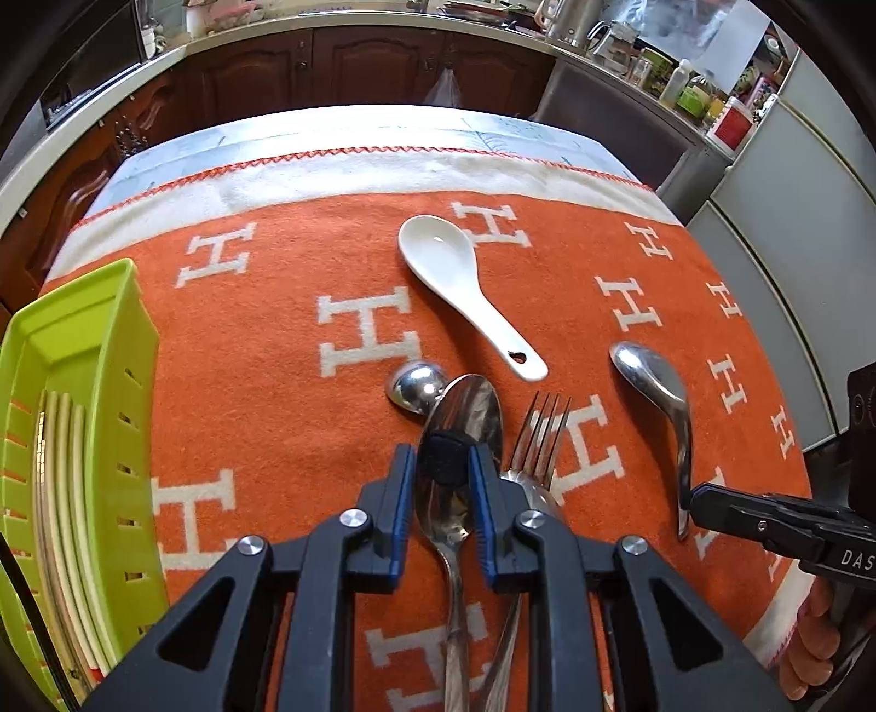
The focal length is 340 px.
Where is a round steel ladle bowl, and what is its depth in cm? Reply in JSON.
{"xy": [416, 386], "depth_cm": 13.9}
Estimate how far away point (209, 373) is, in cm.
12.8
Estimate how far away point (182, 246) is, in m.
0.156
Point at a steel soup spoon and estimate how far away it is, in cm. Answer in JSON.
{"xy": [660, 395], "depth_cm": 14.1}
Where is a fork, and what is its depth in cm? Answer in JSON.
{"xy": [540, 438], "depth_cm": 14.3}
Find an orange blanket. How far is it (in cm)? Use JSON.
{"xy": [274, 340], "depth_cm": 14.2}
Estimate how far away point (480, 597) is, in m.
0.108
